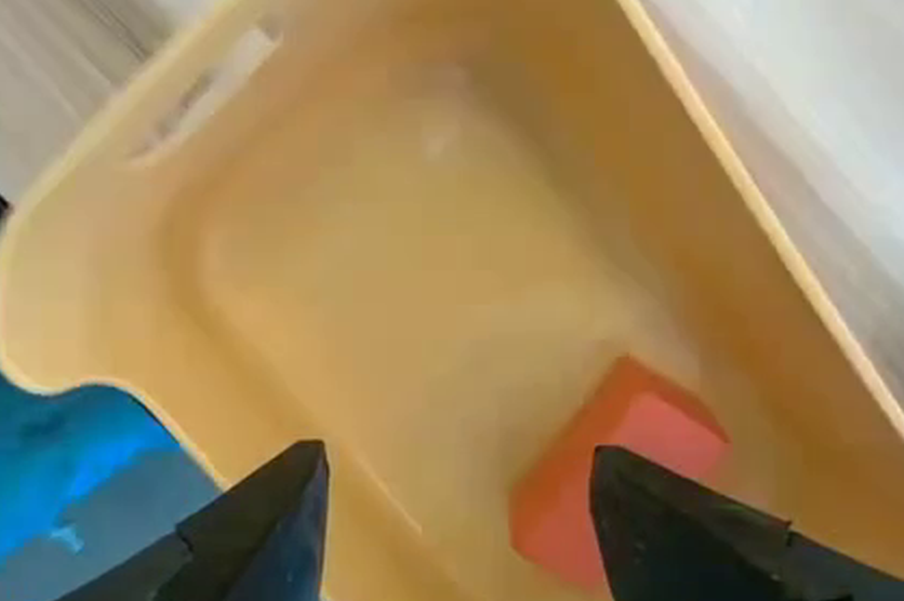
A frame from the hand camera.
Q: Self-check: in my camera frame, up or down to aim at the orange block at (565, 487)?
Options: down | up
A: down
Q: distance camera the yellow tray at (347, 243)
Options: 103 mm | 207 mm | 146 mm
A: 207 mm
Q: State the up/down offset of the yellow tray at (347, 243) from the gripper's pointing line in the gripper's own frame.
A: 14 mm up
